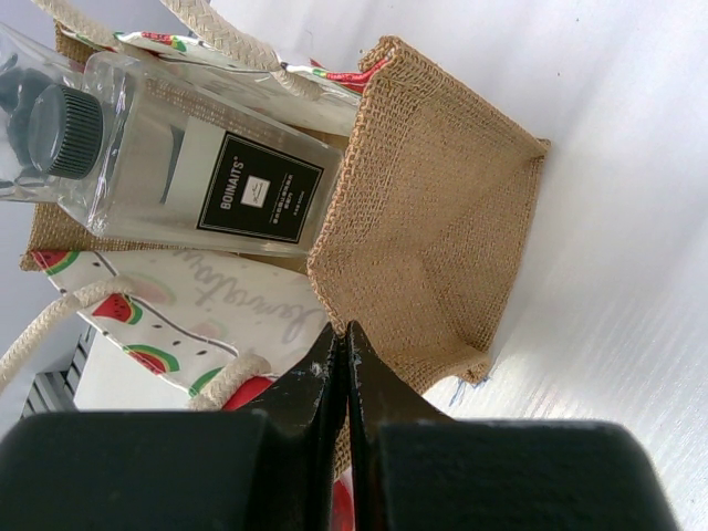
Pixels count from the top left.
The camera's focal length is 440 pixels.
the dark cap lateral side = left
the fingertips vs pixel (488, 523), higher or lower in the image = higher
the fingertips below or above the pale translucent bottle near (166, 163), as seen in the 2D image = below
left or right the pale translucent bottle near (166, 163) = left
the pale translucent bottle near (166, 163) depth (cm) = 18.7
